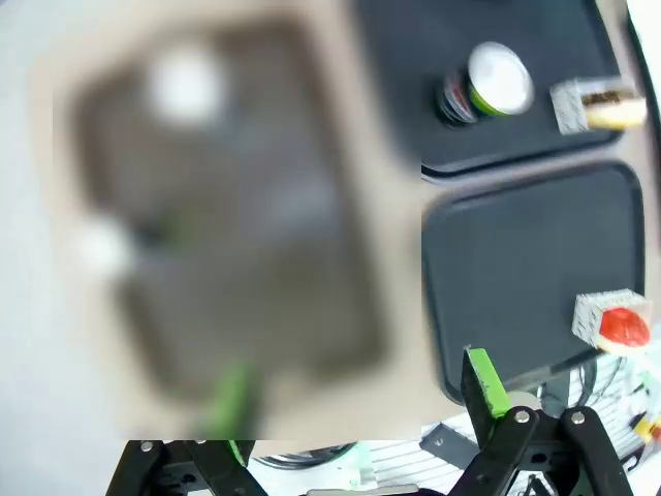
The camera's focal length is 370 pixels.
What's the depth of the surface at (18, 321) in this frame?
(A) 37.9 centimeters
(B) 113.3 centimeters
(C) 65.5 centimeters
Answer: (A) 37.9 centimeters
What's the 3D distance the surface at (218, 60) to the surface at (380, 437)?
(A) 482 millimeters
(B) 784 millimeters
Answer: (A) 482 millimeters
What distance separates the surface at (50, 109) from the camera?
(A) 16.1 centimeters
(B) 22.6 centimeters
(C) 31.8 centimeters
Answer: (C) 31.8 centimeters
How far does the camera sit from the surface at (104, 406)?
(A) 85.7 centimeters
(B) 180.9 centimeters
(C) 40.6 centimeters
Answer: (C) 40.6 centimeters
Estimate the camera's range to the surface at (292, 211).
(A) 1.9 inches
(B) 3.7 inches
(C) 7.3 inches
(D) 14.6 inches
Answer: (D) 14.6 inches
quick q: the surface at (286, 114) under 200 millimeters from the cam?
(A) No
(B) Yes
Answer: (A) No
